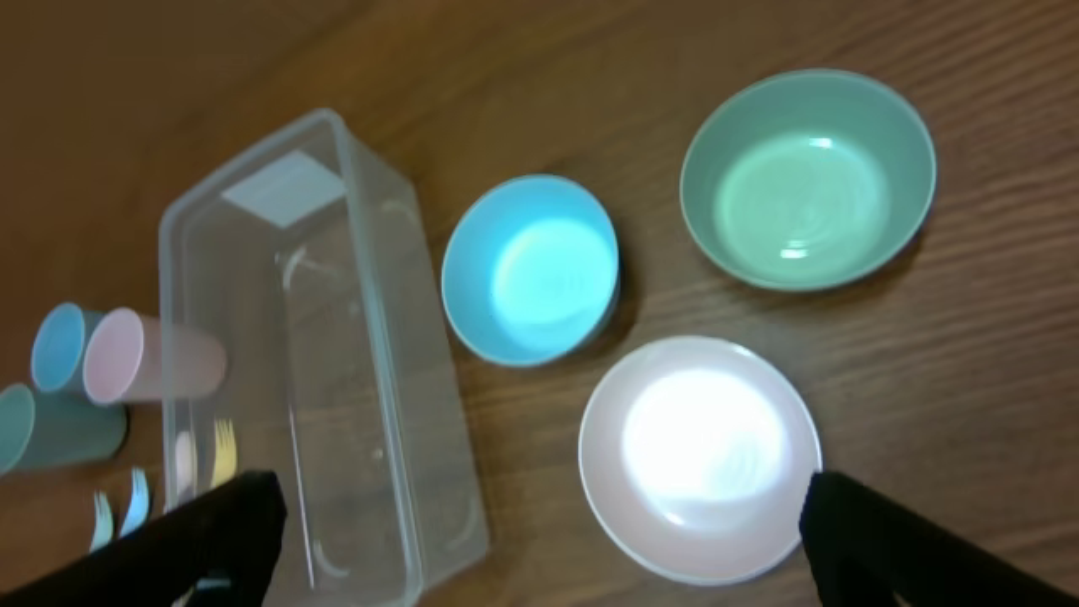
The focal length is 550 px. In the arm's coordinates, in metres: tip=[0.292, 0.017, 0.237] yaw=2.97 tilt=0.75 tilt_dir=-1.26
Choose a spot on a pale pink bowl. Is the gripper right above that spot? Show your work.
Pale pink bowl: at (698, 456)
Going straight down, the gripper lands at: (704, 448)
Error right in the image ≈ -0.003 m
Error up in the image ≈ -0.005 m
Image right, in the arm's axes = (cos(yaw), sin(yaw)) = (cos(2.97), sin(2.97)) = (-0.985, 0.171)
Image up, in the arm's axes = (-sin(yaw), cos(yaw)) = (-0.171, -0.985)
Move = error right × image right + error up × image up = -0.003 × (-0.985, 0.171) + (-0.005) × (-0.171, -0.985) = (0.004, 0.004) m
Goal = tip + move = (0.292, 0.017) + (0.004, 0.004) = (0.296, 0.021) m
Distance to move = √(0.004² + 0.004²) = 0.006 m
Lined up (within 0.02 m)? 0.006 < 0.02, so yes
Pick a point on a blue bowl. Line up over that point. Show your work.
Blue bowl: at (530, 263)
Going straight down, the gripper lands at: (704, 448)
Error right in the image ≈ -0.112 m
Error up in the image ≈ 0.123 m
Image right, in the arm's axes = (cos(yaw), sin(yaw)) = (cos(2.97), sin(2.97)) = (-0.985, 0.171)
Image up, in the arm's axes = (-sin(yaw), cos(yaw)) = (-0.171, -0.985)
Move = error right × image right + error up × image up = -0.112 × (-0.985, 0.171) + 0.123 × (-0.171, -0.985) = (0.089, -0.140) m
Goal = tip + move = (0.292, 0.017) + (0.089, -0.140) = (0.381, -0.123) m
Distance to move = √(0.089² + (-0.140)²) = 0.166 m
Lined up before moving (within 0.02 m)? 0.166 ≥ 0.02, so no
